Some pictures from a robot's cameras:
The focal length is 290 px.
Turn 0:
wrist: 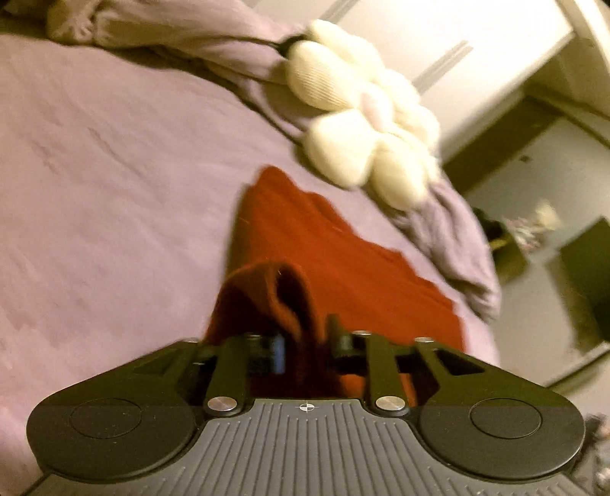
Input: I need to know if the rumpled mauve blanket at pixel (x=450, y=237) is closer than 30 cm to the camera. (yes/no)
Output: No.
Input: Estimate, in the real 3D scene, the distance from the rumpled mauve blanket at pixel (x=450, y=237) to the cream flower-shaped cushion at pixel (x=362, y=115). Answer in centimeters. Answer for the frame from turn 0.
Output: 37
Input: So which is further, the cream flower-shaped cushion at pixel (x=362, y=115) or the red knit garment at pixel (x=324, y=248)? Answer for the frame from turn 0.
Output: cream flower-shaped cushion
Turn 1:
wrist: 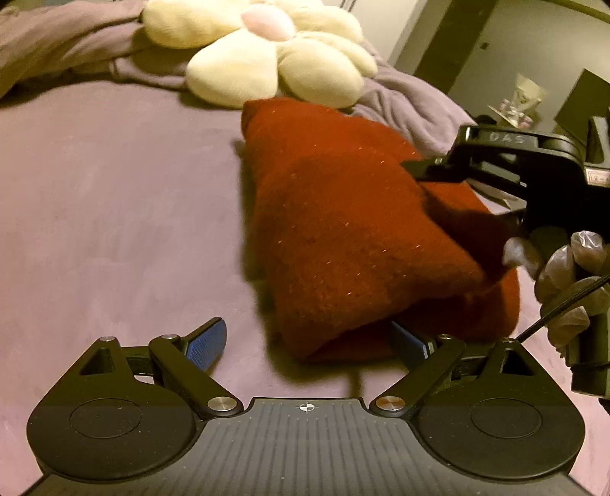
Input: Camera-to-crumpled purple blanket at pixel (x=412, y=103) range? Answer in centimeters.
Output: 50
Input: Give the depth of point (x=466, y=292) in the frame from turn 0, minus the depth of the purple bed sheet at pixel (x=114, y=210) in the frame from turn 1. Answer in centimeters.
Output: 47
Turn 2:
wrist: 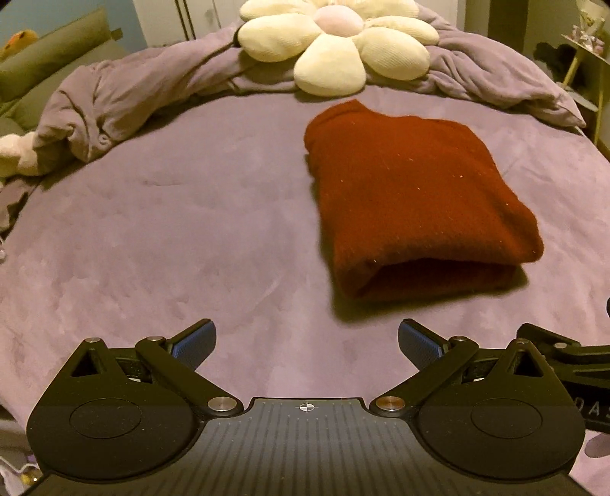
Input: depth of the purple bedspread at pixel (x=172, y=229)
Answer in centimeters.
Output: 37
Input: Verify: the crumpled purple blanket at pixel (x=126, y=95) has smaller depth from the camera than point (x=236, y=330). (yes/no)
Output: No.
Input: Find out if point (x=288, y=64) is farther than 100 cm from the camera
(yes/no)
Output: No.
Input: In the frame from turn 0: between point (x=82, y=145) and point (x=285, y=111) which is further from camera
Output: point (x=285, y=111)
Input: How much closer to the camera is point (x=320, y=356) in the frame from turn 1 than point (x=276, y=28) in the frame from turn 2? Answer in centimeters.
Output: 35
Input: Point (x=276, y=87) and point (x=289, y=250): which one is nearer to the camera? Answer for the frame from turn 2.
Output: point (x=289, y=250)
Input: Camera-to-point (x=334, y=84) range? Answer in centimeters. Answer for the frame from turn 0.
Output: 51
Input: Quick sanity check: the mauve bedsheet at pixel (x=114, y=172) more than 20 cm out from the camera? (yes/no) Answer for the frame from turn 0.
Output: Yes.
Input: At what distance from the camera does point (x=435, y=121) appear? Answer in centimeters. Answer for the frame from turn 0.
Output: 76
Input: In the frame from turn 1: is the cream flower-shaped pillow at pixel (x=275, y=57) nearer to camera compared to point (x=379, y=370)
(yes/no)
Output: No.
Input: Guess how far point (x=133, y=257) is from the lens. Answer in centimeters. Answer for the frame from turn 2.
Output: 35
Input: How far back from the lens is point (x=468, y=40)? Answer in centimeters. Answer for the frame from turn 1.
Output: 201
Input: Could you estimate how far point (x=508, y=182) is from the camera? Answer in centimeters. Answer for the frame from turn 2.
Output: 35
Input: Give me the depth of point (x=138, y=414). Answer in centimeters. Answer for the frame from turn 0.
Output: 5
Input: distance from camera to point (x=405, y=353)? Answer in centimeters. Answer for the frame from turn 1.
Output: 12
